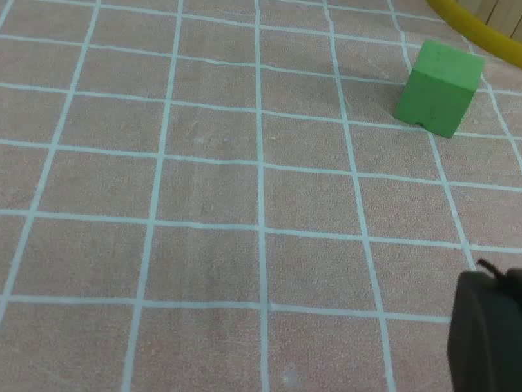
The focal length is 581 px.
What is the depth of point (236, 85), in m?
0.328
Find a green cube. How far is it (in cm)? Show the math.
Position in the image: (437, 89)
Opposite edges: (424, 128), (456, 49)
Size in the image = √((456 − 424)² + (128 − 49)²) = 85 px
Actual size ≈ 4.7 cm
Distance from the camera = focal length × actual size ÷ size in the image = 581 × 4.7 ÷ 85 = 32.1 cm
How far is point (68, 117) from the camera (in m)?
0.289
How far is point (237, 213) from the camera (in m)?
0.265
